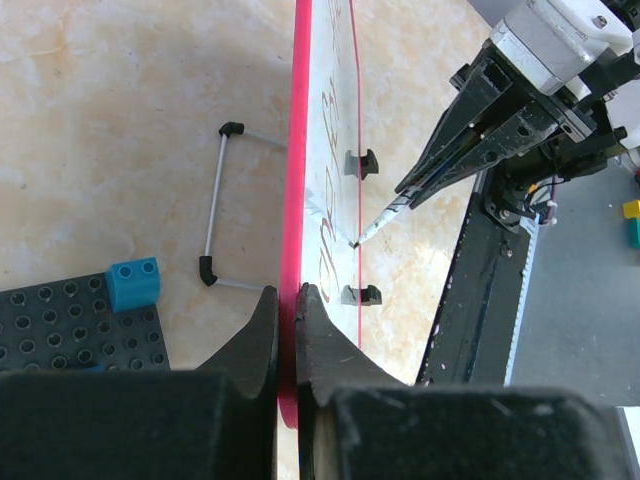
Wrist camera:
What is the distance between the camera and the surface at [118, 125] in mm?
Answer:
349
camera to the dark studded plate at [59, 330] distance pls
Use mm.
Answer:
283
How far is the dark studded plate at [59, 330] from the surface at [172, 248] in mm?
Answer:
104
